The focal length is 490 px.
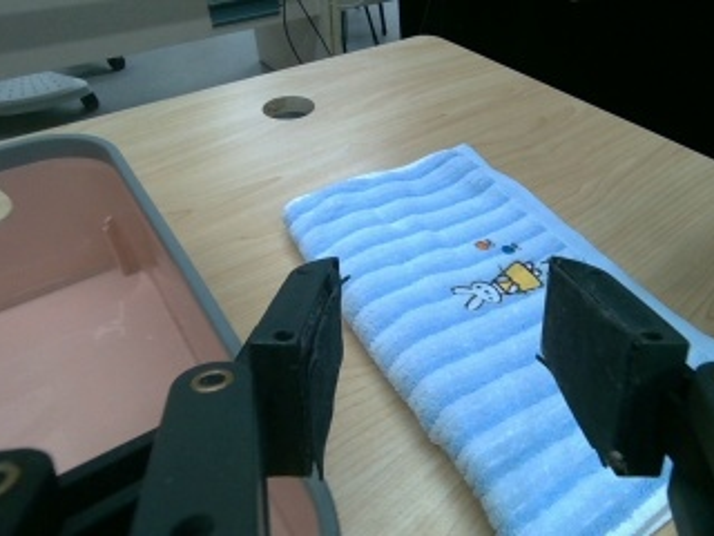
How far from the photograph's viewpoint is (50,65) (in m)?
1.223

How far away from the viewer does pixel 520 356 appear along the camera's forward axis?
23.9cm

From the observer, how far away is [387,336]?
246mm

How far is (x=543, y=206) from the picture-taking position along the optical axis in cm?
31.5

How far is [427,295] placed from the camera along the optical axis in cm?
26.3

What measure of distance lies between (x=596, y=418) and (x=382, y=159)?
1.115 feet

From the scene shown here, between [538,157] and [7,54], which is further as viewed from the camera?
[7,54]

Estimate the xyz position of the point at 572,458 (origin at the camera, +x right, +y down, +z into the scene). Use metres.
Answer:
(0.091, 0.081, 0.197)

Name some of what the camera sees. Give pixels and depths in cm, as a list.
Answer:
- basin (170, 253): 19.2 cm
- towel (456, 278): 27.7 cm

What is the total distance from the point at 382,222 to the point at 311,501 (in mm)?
216

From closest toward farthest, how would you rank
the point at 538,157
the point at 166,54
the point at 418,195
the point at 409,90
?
the point at 418,195 < the point at 538,157 < the point at 409,90 < the point at 166,54

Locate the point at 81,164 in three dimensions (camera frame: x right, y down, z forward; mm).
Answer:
(-142, -54, 260)

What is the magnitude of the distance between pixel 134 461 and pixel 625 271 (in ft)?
1.006

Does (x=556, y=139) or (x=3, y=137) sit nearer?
(x=556, y=139)

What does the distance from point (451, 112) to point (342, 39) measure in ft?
4.290

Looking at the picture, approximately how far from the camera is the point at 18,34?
3.791ft

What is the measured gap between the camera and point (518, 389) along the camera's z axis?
22.0cm

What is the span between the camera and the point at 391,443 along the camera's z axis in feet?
0.732
